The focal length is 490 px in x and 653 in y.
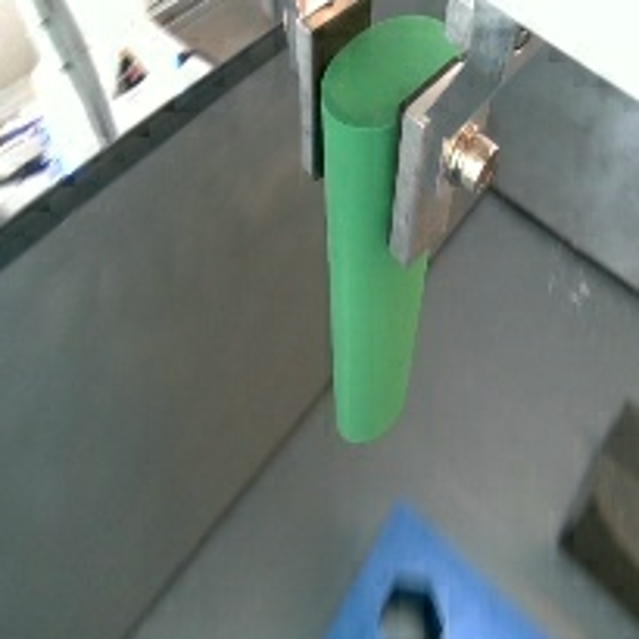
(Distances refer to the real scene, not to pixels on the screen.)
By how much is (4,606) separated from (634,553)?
0.419 m

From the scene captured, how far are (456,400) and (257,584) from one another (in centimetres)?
20.9

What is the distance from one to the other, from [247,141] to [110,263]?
0.131 metres

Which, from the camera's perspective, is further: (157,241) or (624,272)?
(624,272)

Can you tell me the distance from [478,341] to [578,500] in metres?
0.136

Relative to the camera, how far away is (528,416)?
43.7 centimetres

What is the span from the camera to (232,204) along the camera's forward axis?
0.399 m

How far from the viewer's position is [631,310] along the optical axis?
48.1 cm

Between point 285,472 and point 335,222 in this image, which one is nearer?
point 335,222

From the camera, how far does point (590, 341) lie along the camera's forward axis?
46.7 centimetres

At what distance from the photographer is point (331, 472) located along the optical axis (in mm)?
422

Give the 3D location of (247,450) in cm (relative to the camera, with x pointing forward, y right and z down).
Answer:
(41.4, -5.9, 8.2)

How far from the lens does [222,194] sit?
0.395m

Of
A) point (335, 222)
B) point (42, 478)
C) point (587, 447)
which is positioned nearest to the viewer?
point (335, 222)

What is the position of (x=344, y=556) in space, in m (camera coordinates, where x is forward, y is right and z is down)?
(0.392, 0.020, 0.141)

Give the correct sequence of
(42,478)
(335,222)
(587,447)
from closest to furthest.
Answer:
1. (335,222)
2. (42,478)
3. (587,447)

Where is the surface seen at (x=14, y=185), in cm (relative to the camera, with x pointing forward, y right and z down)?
(53.5, -33.2, -11.0)

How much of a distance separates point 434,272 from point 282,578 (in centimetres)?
27.2

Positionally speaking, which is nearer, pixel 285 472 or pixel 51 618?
pixel 51 618

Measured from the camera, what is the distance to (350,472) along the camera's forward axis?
422 mm

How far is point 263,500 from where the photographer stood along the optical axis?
414 mm

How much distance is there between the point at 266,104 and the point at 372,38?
294mm

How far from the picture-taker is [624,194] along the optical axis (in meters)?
0.483
